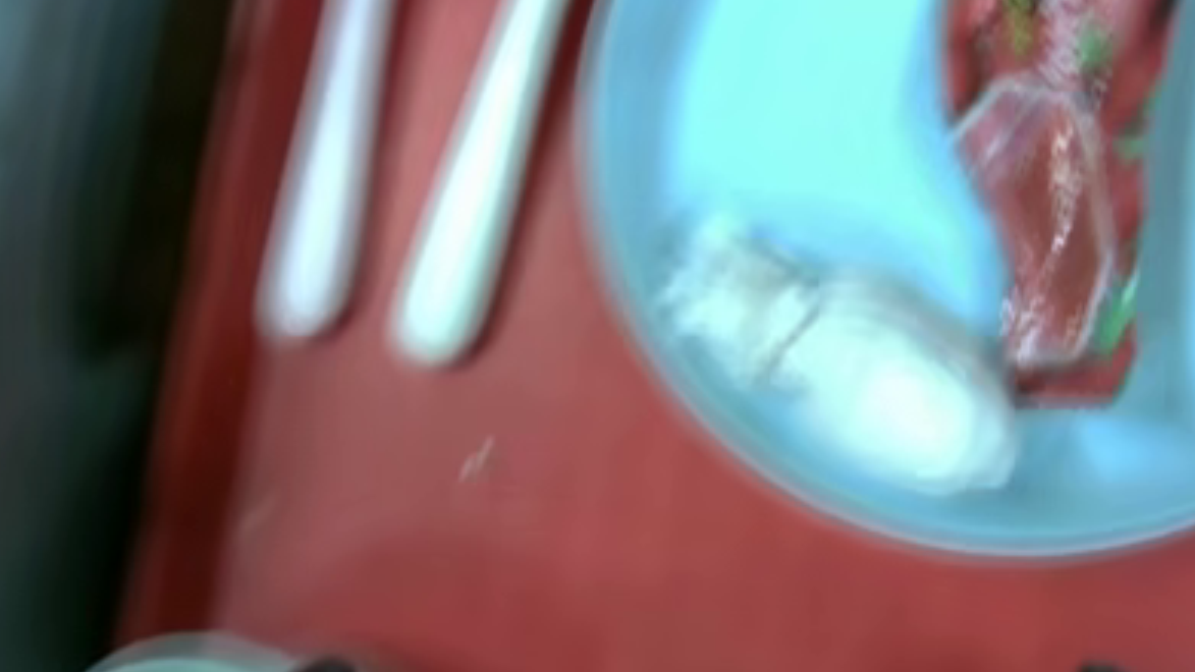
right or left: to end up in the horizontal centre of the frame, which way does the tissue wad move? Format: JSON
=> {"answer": "left"}
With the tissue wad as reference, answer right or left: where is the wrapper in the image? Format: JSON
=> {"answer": "right"}
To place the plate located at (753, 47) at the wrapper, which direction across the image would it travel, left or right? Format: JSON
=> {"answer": "right"}
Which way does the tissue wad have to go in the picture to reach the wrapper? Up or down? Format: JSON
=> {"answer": "up"}
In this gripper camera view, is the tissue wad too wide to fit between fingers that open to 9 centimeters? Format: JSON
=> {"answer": false}
